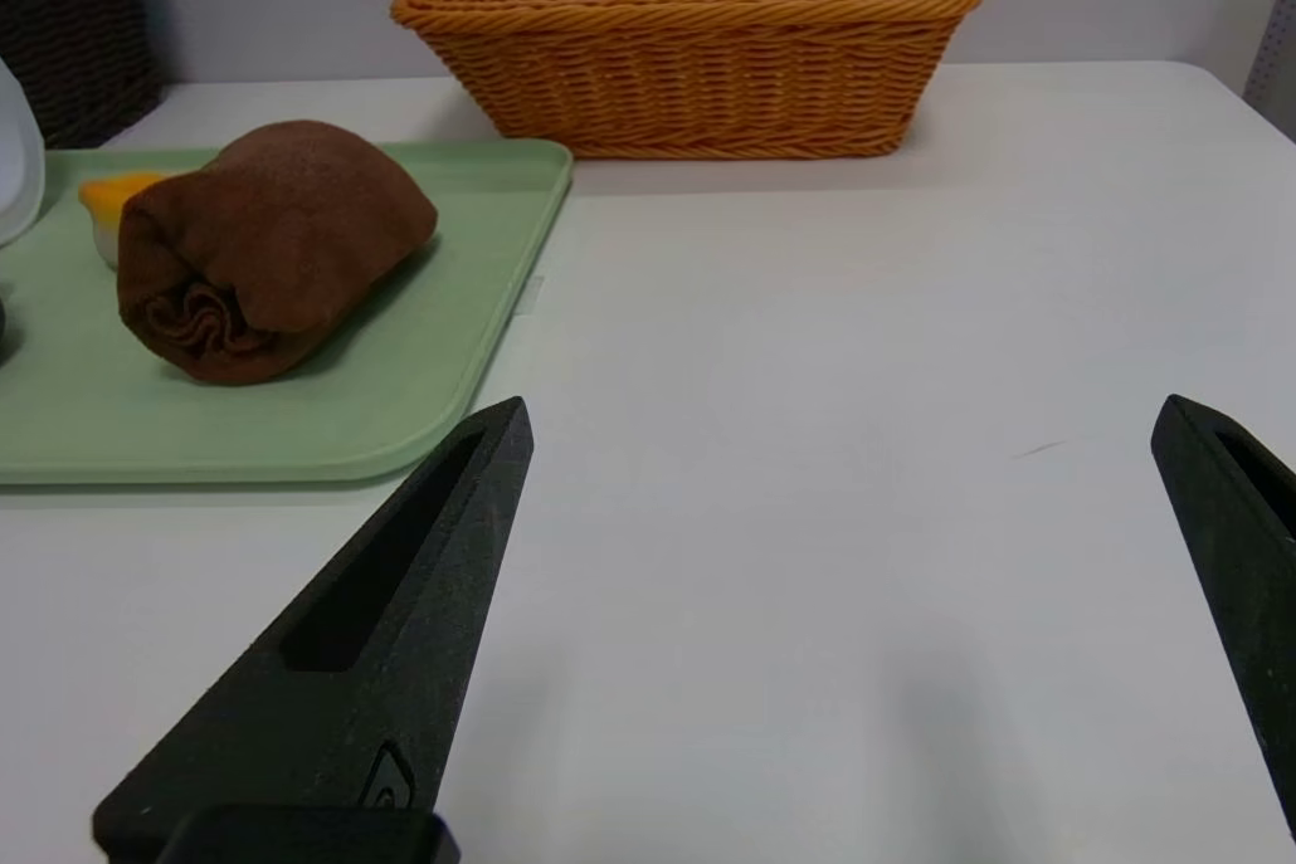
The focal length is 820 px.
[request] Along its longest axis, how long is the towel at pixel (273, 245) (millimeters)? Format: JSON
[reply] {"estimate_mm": 113}
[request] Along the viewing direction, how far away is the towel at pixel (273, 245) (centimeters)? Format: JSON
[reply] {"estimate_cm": 27.3}
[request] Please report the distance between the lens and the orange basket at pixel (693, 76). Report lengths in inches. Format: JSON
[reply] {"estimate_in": 16.0}
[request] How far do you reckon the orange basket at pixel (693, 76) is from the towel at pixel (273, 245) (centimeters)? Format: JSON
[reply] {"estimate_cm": 22.1}
